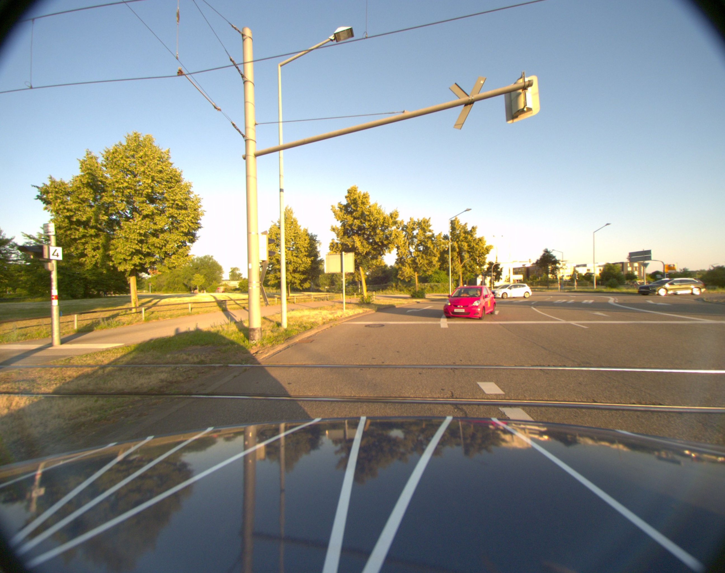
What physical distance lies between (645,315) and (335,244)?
17.4 meters

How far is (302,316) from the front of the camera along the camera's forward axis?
13.9m

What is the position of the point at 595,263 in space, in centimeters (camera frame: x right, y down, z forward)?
(3698, -421, 4075)

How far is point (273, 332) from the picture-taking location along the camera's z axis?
30.1 feet

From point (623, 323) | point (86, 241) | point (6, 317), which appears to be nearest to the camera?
point (623, 323)

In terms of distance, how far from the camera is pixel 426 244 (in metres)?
26.6

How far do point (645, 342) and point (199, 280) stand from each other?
285ft

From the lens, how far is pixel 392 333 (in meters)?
9.00

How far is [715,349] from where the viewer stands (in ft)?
18.6

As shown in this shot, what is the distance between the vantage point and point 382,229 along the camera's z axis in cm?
1889

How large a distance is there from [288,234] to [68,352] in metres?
16.5

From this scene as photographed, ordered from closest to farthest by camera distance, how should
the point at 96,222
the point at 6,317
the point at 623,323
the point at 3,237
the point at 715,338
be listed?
the point at 715,338 → the point at 623,323 → the point at 96,222 → the point at 6,317 → the point at 3,237

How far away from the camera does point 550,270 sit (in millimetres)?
68906

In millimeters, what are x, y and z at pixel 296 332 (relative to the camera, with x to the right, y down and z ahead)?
(-2424, 1549, 9153)

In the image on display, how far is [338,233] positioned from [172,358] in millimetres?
14704

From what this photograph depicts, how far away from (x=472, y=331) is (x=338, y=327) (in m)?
5.09

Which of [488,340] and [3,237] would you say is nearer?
[488,340]

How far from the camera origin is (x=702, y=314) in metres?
10.6

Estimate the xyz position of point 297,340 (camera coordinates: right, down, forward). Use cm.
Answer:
(-202, 154, 774)

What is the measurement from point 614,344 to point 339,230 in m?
16.3

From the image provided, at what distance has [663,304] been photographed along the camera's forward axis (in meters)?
15.1

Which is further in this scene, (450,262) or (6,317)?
(450,262)

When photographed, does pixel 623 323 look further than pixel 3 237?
No
